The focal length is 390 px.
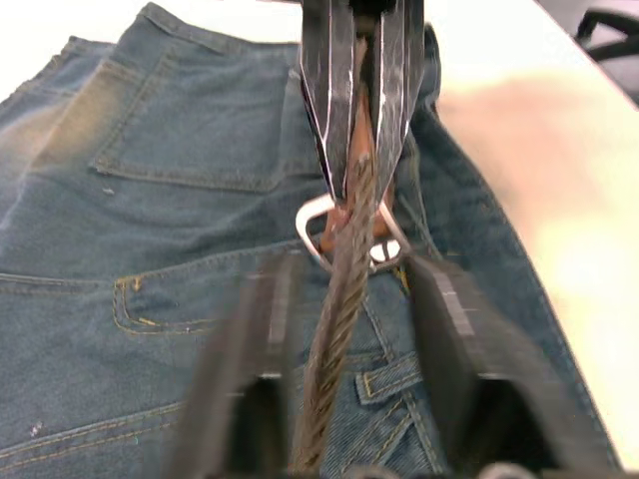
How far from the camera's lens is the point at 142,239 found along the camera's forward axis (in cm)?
22.9

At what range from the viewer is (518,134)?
245mm

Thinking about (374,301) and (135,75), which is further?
(135,75)

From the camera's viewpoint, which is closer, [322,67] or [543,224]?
[322,67]

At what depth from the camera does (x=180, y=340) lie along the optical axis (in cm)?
19.1

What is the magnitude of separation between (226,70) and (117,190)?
133 mm

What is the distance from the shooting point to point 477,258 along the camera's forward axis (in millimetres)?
186

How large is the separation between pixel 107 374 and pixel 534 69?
331 mm

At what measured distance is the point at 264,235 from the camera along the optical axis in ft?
0.700

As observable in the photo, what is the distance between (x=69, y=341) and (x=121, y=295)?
3.4 cm

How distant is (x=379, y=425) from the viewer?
0.503 ft

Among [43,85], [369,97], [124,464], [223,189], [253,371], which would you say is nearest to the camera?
[253,371]

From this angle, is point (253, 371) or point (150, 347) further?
point (150, 347)

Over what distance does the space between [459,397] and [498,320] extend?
15mm

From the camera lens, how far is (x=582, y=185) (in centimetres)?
21.2

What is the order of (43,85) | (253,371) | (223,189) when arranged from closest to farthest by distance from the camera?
(253,371) → (223,189) → (43,85)

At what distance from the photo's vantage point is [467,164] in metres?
0.209

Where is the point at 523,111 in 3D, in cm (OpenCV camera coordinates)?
(13.3, -8.3, 25.7)

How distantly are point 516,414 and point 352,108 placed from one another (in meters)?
0.085

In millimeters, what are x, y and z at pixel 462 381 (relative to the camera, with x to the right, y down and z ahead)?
(23, 23, 62)

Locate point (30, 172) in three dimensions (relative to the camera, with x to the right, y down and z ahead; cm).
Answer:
(-18.5, -4.2, 25.1)

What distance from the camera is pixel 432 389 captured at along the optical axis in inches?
2.93
